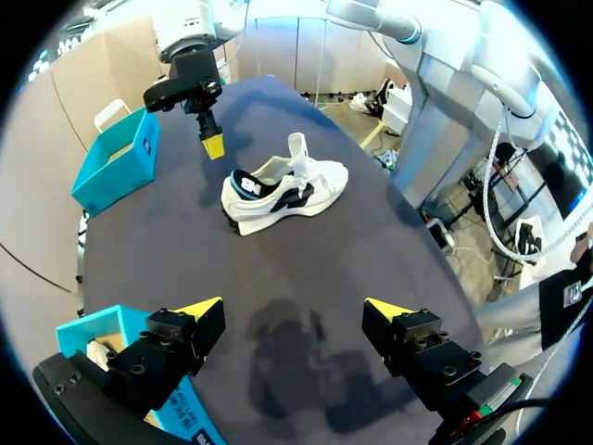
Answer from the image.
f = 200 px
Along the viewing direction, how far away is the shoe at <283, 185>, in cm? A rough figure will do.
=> I'd say 34cm.
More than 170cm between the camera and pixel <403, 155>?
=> No.
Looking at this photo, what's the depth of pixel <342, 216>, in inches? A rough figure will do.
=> It's 17in away.
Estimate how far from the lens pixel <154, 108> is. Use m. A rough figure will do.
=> About 0.18m.
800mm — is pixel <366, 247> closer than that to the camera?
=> Yes.
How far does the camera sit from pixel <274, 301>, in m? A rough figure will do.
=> About 0.34m from the camera.
